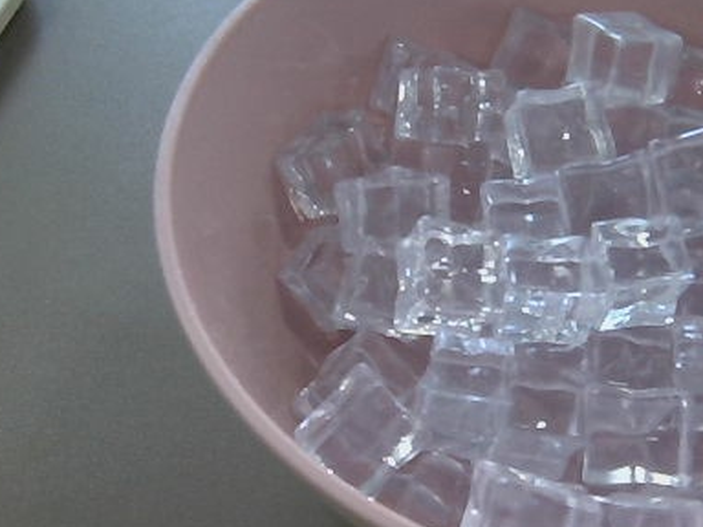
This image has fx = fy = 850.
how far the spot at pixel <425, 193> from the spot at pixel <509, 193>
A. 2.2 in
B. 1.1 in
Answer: B. 1.1 in
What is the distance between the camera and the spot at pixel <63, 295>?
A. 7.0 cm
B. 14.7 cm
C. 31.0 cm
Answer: C. 31.0 cm
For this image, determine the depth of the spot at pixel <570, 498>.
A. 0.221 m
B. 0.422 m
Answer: A. 0.221 m
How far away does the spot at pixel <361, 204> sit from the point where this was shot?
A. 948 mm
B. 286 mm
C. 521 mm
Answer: B. 286 mm
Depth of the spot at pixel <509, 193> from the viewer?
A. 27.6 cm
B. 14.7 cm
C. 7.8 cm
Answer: A. 27.6 cm
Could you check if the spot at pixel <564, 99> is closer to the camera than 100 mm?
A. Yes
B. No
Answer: B. No
